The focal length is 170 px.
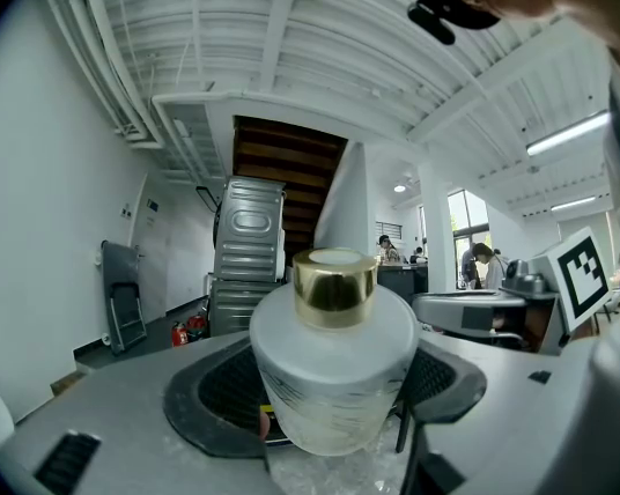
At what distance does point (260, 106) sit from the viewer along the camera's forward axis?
4.213 feet

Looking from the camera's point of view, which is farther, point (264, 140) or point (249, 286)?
point (264, 140)

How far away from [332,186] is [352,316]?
2.367 metres

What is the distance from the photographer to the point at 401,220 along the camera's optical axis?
4.646 m

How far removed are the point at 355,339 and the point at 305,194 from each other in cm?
243.6

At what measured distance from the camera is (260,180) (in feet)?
4.503

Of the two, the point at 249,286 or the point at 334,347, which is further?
the point at 249,286

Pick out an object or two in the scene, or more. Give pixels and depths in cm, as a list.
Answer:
- gold cap [332,281]: 6.4 cm
- frosted white bottle [330,364]: 6.4 cm

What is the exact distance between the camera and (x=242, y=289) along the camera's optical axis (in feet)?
4.071

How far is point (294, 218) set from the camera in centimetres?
266.4

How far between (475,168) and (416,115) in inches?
61.28

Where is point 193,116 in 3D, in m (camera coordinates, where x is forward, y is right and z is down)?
(1.525, -1.348, -1.478)

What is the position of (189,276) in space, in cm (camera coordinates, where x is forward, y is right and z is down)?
(346.9, -267.8, 64.5)

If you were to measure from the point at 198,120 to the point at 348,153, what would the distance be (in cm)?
183.9

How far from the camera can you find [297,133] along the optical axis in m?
1.714

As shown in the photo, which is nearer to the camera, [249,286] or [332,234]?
[249,286]

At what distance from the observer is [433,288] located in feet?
5.221

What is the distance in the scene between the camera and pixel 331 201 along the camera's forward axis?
239.7 cm
